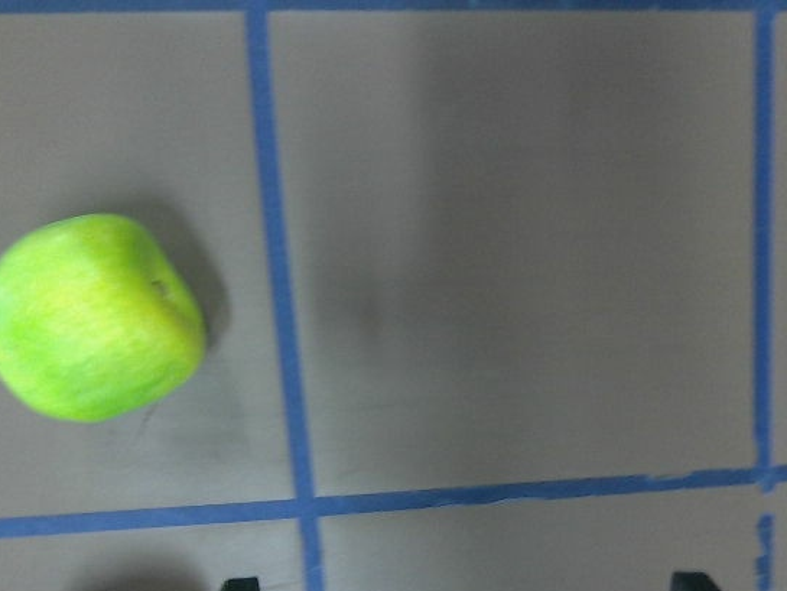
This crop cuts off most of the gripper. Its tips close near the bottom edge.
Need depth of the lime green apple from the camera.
23.7 cm
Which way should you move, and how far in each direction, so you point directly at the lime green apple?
Left by 12.6 cm and up by 5.7 cm
